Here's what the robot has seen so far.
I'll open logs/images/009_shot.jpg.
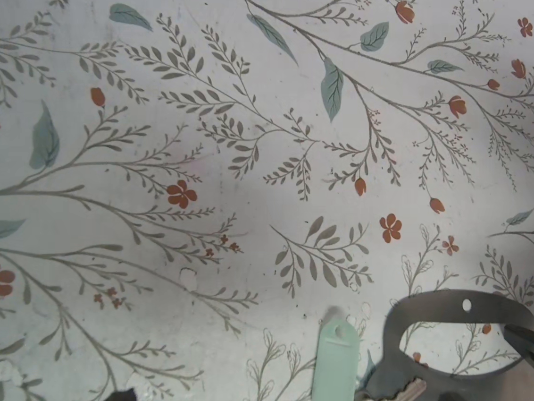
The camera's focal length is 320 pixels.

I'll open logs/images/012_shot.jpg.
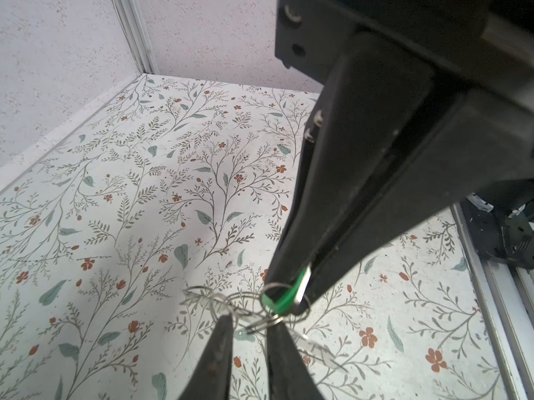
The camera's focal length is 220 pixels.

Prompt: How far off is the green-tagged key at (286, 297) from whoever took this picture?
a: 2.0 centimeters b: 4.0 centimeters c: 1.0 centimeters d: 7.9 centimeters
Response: d

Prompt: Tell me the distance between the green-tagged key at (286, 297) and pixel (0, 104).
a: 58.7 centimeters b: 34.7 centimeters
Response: a

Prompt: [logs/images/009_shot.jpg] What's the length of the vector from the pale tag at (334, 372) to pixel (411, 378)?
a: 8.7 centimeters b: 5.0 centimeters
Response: b

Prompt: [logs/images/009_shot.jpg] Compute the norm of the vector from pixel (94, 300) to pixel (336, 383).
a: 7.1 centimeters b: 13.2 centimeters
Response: b

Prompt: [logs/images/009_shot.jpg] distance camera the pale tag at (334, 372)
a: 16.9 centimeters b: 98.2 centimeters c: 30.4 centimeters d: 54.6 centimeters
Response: a

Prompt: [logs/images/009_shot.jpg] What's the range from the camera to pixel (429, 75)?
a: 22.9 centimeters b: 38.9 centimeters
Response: a

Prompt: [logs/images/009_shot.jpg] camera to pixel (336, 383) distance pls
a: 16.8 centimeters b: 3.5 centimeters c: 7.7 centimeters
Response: a

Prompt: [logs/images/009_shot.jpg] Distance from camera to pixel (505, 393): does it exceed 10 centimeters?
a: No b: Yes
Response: b

